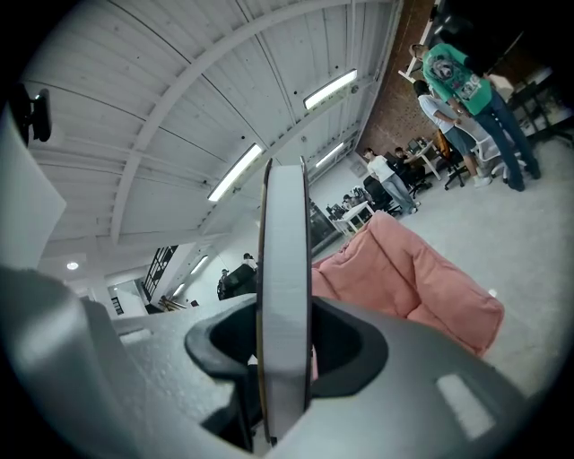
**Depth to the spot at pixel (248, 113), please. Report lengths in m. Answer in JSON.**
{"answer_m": 1.622}

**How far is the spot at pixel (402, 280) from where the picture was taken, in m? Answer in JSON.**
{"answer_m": 0.506}

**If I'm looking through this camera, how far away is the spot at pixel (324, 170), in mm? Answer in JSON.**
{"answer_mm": 4996}

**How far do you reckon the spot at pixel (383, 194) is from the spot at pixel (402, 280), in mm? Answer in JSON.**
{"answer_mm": 3224}

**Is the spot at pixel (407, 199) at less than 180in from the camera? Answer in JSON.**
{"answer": true}

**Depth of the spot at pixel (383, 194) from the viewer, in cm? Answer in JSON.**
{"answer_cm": 289.8}

